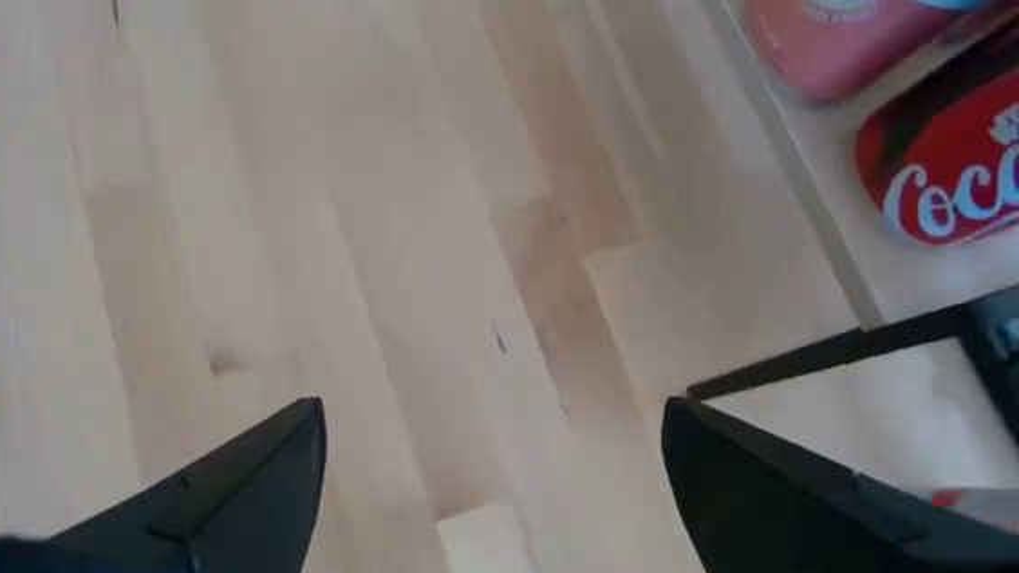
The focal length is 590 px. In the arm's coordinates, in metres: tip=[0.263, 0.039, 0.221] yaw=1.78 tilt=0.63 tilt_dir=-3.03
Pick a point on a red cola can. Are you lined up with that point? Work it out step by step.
Red cola can: at (947, 163)
Where the gripper would land if lowered vertically: (427, 465)
Offset right in the image: about 0.170 m
Offset up in the image: about 0.097 m
Image right, in the arm's axes = (cos(yaw), sin(yaw)) = (cos(1.78), sin(1.78)) = (-0.208, 0.978)
Image up, in the arm's axes = (-sin(yaw), cos(yaw)) = (-0.978, -0.208)
Move = offset right * image right + offset up * image up = 0.170 * (-0.208, 0.978) + 0.097 * (-0.978, -0.208) = (-0.130, 0.146) m
Target = tip + move = (0.263, 0.039) + (-0.130, 0.146) = (0.133, 0.185) m
Length of the move = sqrt((-0.130)^2 + 0.146^2) = 0.195 m
Lined up (within 0.02 m)? 0.195 >= 0.02, so no
